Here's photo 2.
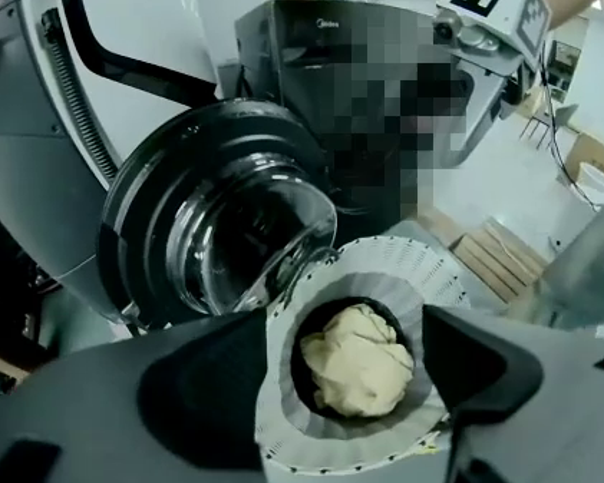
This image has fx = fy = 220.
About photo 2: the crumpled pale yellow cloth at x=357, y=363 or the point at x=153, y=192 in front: The point at x=153, y=192.
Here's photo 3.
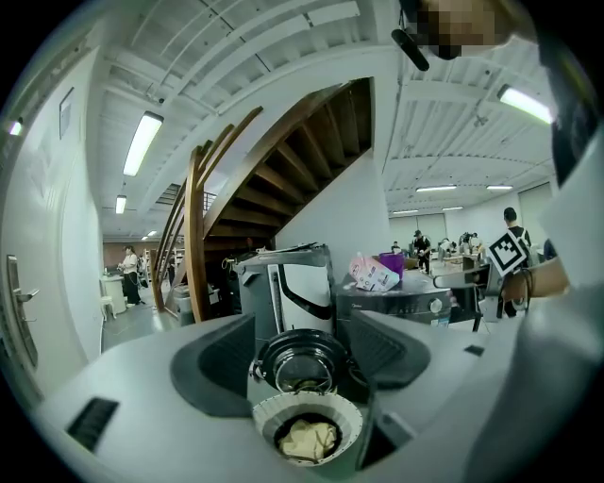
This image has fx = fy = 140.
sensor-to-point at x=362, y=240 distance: 193.5 centimetres.
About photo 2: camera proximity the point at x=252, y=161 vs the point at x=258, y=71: The point at x=252, y=161.
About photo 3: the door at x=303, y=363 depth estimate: 54.6 centimetres.
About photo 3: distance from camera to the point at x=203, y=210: 142.2 centimetres.
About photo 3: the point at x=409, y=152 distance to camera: 186.9 centimetres.
